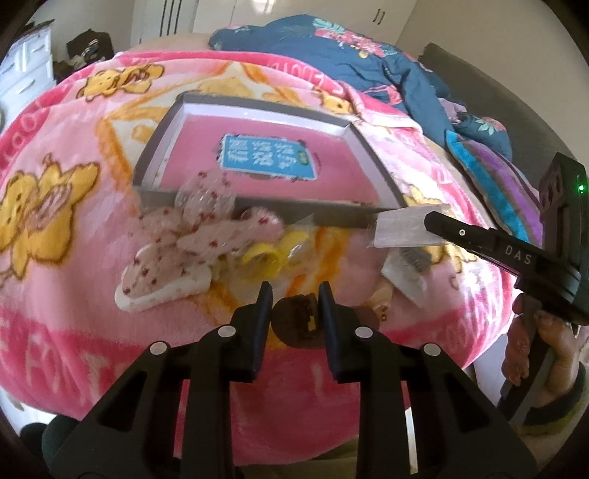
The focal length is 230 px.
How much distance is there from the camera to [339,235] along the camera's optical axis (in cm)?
24.7

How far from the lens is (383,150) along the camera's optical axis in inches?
16.42

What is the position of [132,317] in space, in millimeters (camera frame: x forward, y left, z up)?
(132, 124, -63)

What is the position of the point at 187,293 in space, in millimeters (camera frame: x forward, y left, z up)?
(146, 77, -42)

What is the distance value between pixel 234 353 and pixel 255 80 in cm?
58.2

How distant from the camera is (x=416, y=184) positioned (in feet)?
1.257

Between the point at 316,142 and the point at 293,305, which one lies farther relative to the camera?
the point at 316,142

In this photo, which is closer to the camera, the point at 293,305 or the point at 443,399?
the point at 443,399

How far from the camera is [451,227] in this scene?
153mm

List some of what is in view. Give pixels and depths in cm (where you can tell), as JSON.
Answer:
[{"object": "blue floral quilt", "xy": [368, 55], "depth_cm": 49.1}, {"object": "pink blanket", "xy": [74, 265]}, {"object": "shallow grey box", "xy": [158, 147], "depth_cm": 21.8}, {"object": "pink book", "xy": [331, 162], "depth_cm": 33.0}, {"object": "clear plastic packet", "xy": [401, 228]}]

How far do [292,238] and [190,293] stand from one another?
0.309 feet

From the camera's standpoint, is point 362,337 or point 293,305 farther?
point 293,305

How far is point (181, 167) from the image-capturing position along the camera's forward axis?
23.5cm

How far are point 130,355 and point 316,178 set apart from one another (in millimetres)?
283

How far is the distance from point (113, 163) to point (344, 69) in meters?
0.605

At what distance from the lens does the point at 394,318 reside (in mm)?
203

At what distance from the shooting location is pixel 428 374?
0.175ft

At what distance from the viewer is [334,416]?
0.144m
